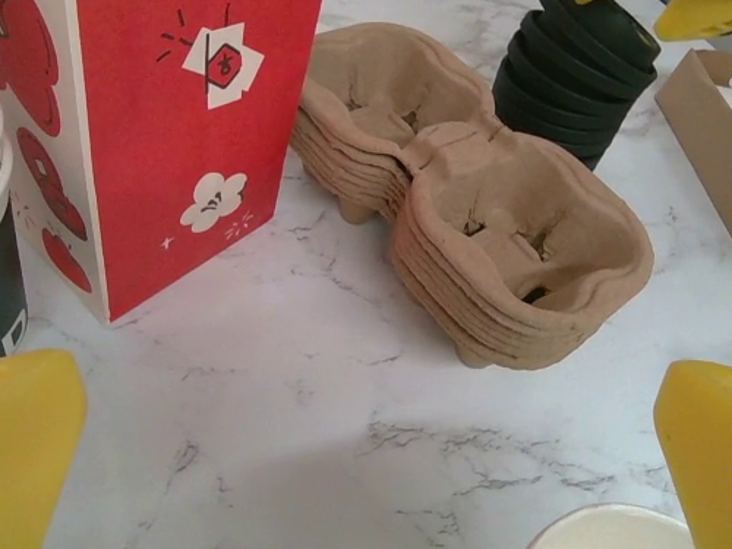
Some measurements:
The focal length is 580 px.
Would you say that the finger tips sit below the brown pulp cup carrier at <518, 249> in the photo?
Yes.
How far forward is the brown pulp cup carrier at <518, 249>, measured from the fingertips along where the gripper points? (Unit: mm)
189 mm.
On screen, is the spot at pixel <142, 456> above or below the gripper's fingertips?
Below.
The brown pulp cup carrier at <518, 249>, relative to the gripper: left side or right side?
Right.
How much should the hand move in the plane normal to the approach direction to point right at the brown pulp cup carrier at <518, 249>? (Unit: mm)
78 mm right and 98 mm down.
